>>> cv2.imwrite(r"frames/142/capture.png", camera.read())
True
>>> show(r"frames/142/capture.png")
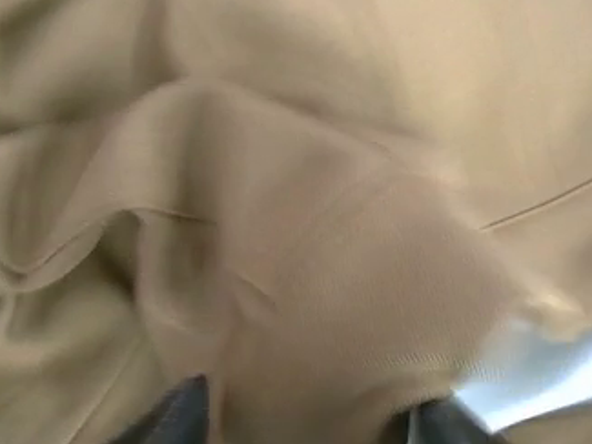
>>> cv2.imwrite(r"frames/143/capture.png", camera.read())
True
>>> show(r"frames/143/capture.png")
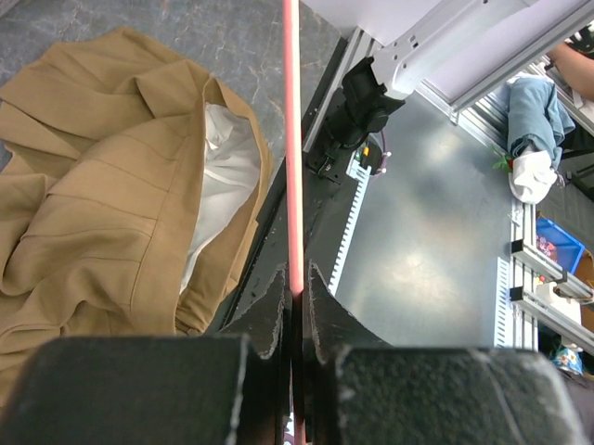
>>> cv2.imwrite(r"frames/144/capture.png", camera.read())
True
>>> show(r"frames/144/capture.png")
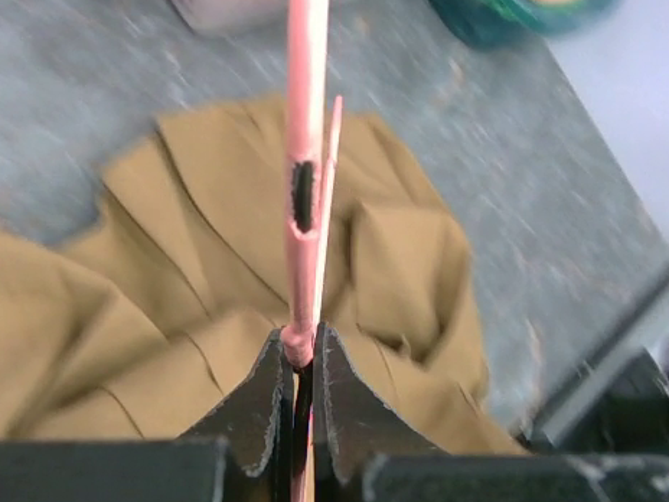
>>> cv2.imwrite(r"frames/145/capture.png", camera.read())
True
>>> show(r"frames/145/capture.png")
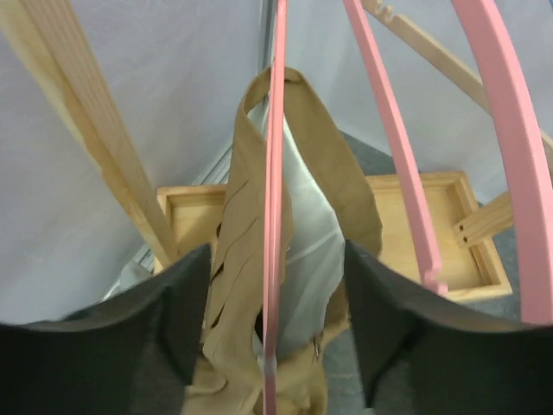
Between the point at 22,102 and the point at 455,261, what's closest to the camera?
point at 22,102
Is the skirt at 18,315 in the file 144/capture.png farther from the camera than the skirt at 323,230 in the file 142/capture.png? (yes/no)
Yes.
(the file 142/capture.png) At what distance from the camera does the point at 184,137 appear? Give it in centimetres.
18.3
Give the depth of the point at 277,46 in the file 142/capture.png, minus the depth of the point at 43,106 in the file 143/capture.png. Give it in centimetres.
-21.1
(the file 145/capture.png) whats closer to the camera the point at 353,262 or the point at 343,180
point at 353,262
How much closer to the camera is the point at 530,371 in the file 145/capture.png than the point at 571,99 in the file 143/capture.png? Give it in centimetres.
115.4
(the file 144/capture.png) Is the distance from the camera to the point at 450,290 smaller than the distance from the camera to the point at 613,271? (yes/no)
Yes.
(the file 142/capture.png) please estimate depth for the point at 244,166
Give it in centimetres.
17.1
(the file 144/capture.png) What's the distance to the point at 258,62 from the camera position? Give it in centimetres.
44.9
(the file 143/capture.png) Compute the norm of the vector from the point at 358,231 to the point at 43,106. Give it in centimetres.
45.1
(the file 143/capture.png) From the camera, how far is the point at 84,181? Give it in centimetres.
36.5
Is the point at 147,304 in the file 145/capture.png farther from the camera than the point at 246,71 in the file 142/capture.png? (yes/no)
No.
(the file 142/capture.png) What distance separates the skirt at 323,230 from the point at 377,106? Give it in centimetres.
6.7
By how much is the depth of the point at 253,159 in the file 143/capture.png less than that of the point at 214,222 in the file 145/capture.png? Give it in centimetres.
16.0
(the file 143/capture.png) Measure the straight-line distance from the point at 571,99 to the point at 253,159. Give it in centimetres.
127.1
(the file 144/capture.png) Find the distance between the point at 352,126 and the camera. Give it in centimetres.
47.7
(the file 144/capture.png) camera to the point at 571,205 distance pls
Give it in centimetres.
59.9
